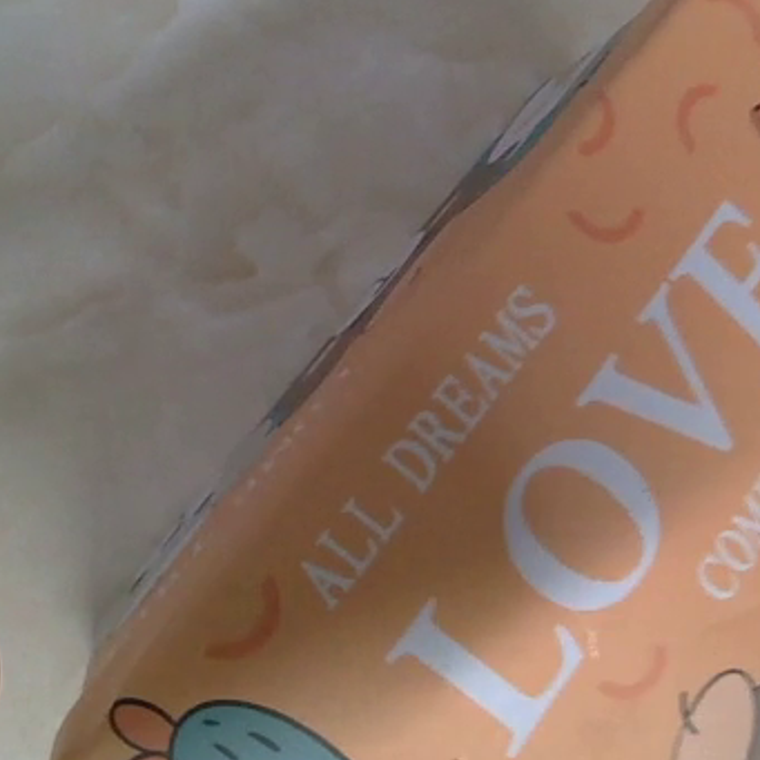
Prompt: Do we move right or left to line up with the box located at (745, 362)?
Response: I'd say right.

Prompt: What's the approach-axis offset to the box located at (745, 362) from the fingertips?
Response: About 4.8 cm.

